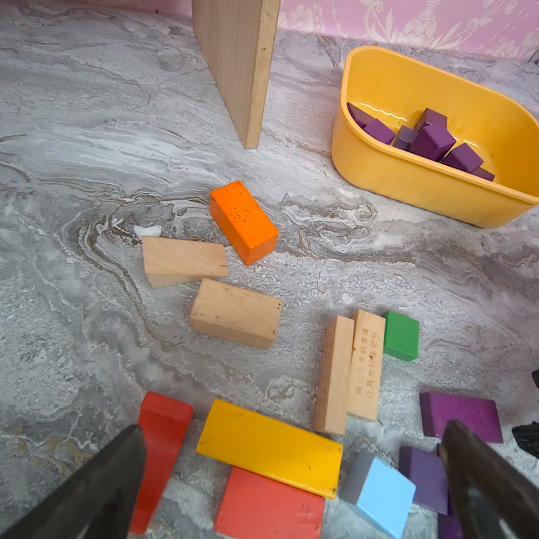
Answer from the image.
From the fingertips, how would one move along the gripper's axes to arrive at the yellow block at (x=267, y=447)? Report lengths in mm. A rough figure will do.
17 mm to the left, 93 mm down and 59 mm forward

